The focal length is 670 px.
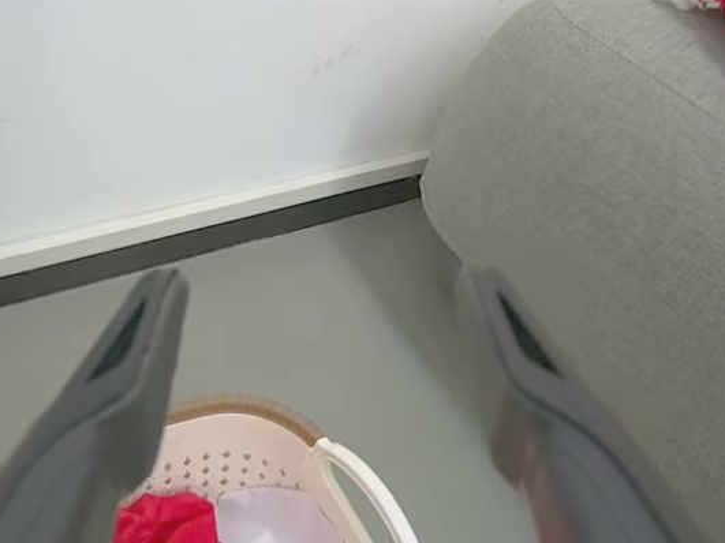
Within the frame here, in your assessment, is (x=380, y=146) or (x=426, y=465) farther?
(x=380, y=146)

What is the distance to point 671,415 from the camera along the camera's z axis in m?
0.465

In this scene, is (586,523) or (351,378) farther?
(351,378)

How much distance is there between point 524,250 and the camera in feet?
1.767

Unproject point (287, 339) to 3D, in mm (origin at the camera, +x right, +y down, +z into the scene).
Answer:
(-72, 64, 643)

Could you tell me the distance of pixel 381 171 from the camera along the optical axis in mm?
753

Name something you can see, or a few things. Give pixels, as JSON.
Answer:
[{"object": "basket", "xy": [376, 517]}]

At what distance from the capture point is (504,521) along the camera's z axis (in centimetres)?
55.9

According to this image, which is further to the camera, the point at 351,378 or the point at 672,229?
the point at 351,378

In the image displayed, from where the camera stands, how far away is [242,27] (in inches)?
21.12

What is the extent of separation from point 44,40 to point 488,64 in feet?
1.128

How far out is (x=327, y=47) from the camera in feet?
1.964

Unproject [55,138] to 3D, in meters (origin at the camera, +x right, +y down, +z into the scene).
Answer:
(-0.247, -0.108, 0.513)

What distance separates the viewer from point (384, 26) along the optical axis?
616mm

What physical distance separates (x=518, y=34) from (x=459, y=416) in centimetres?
33.6

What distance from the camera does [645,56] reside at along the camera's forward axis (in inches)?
17.97

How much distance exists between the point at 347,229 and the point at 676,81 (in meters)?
0.403

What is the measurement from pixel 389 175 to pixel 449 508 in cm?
36.8
